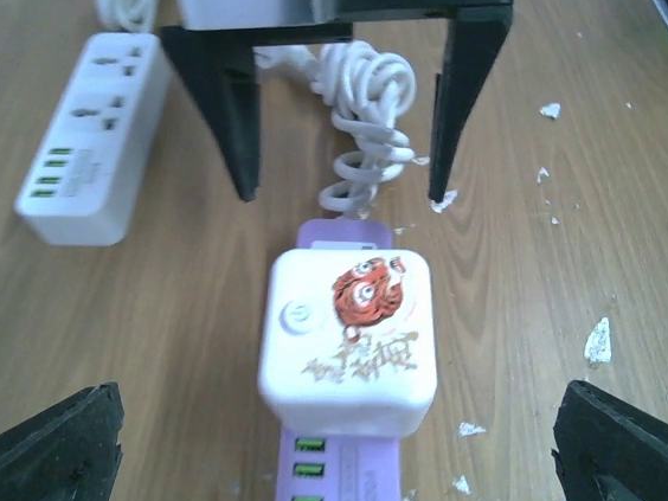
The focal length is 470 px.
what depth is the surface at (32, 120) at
32.5 centimetres
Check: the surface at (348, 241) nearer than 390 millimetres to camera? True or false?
true
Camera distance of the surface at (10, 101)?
33.5 centimetres
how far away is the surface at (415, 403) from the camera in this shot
14.2 centimetres
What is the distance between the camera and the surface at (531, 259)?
27.2 centimetres
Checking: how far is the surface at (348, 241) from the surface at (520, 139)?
16.3 centimetres
